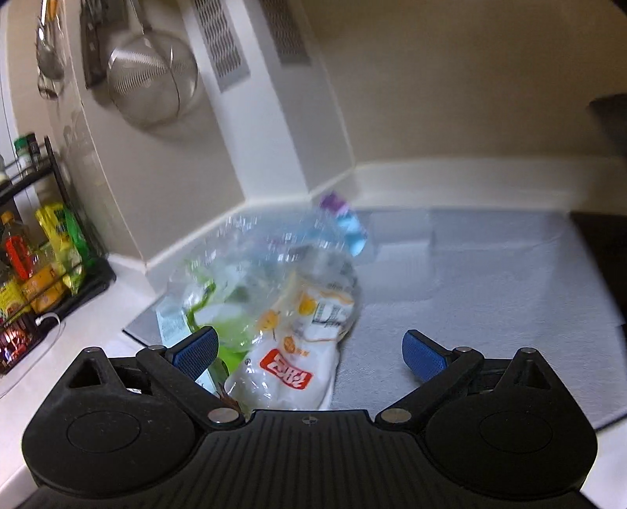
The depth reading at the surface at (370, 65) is 40.1 centimetres.
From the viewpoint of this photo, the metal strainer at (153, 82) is 32.0 centimetres away.
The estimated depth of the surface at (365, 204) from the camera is 50.4 centimetres.
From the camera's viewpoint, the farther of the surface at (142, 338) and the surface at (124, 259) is the surface at (124, 259).
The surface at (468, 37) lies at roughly 28.6 centimetres from the camera.
